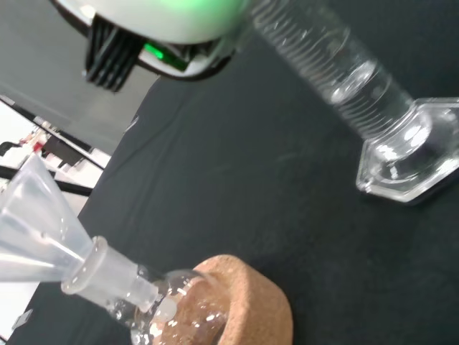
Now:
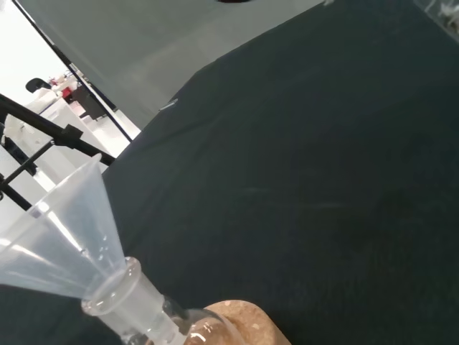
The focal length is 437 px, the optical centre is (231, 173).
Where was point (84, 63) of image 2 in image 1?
[48, 111]
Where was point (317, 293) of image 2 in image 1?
[285, 232]
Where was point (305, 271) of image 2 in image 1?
[273, 218]
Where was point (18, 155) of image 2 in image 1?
hidden
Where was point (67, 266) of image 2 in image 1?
[33, 251]
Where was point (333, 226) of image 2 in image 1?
[288, 172]
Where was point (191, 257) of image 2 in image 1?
[176, 245]
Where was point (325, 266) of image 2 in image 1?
[288, 207]
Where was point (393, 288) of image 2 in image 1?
[344, 203]
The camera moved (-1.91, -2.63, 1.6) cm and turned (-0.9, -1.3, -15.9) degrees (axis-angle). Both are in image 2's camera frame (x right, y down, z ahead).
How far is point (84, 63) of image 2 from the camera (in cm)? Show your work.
Match in image 1: (48, 111)
Lens distortion: small
Corrected for the turn = (48, 111) rotated by (0.9, 1.3, 15.9) degrees = (84, 58)
Disparity in y = 58 - 63 = -5 px, too small to triangulate
Estimated depth ~ 219.8 cm
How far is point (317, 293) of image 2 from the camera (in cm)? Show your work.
Match in image 1: (285, 232)
Lens distortion: small
Corrected for the turn = (285, 232) rotated by (0.9, 1.3, 15.9) degrees = (278, 239)
Disparity in y = 239 - 293 = -54 px
Pixels from centre = 239 - 173 = 66 px
Depth = (focal length * move down - pixels from centre * move ahead) / disparity = (437 * (-2.63) - 66 * 1.6) / (-54) = (-1149.31 - 105.6) / (-54) = -1254.91 / (-54) = 23.2 cm
